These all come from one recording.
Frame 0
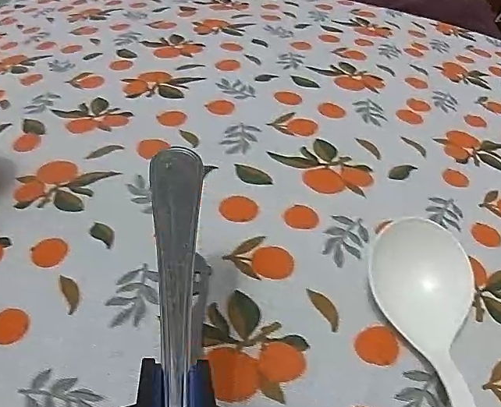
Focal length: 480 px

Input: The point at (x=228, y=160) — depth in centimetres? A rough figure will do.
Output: It's 30 cm away.
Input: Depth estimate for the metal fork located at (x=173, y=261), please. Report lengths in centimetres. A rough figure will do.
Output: The camera is 14 cm from the metal fork located at (x=173, y=261).
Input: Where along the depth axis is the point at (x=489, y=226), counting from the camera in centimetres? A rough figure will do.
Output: About 27 cm.
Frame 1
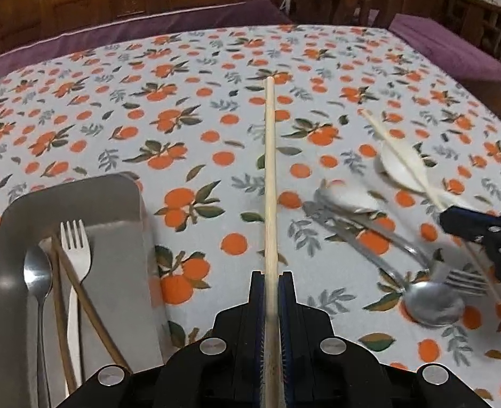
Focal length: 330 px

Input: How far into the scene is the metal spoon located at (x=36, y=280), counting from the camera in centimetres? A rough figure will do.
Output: About 22 cm from the camera.
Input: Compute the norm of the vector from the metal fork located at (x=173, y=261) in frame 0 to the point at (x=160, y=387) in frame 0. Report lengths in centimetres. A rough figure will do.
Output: 5 cm
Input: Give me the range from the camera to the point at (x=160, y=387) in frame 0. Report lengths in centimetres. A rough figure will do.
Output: Somewhere near 10 cm.
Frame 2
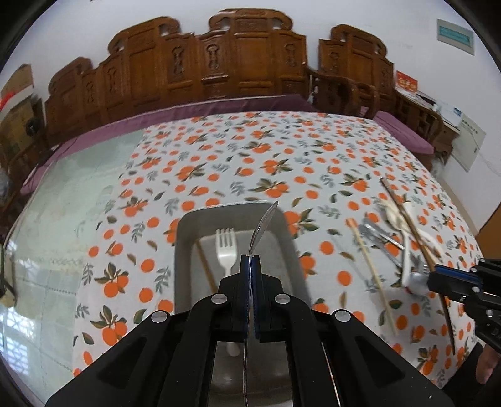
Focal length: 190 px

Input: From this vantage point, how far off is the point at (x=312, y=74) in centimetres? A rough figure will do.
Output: 87 cm from the camera.
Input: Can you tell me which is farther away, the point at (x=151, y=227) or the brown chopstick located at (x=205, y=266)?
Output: The point at (x=151, y=227) is the farther one.
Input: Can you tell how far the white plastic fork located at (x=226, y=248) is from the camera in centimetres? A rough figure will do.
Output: The camera is 23 cm from the white plastic fork located at (x=226, y=248).
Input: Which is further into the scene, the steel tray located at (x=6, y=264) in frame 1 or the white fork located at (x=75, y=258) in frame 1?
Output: It would be the white fork.
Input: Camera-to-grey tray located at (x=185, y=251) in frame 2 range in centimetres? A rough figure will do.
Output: I'd estimate 22 cm.
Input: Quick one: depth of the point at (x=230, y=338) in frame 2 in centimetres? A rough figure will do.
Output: 7 cm or so.
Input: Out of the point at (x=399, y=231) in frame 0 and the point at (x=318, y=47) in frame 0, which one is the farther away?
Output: That would be the point at (x=318, y=47) in frame 0.
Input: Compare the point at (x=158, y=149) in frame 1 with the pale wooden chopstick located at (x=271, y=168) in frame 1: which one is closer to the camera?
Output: The pale wooden chopstick located at (x=271, y=168) in frame 1, by the look of it.
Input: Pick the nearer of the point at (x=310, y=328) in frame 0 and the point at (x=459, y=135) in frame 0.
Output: Looks like the point at (x=310, y=328) in frame 0.
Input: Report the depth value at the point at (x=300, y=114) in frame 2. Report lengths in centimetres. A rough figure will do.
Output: 56 cm or so.
